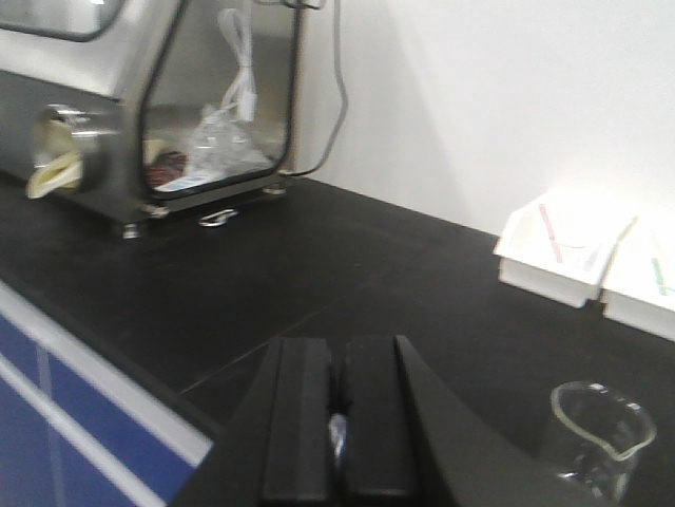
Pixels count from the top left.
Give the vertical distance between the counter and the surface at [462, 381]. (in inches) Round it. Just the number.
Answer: 0
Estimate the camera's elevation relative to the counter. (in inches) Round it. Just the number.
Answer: 14
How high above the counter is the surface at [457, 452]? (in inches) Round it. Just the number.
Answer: 12
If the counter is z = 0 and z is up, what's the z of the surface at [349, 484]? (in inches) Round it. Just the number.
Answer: 12
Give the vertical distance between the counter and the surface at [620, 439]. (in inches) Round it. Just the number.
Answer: 3
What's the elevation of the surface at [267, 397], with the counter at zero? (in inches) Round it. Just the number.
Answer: 12
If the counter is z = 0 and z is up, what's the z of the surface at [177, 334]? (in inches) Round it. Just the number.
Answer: 0
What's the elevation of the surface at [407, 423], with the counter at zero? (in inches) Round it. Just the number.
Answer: 12
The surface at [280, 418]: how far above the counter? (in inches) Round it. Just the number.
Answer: 12
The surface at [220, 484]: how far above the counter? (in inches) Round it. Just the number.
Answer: 12
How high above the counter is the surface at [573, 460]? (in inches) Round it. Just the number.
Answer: 3
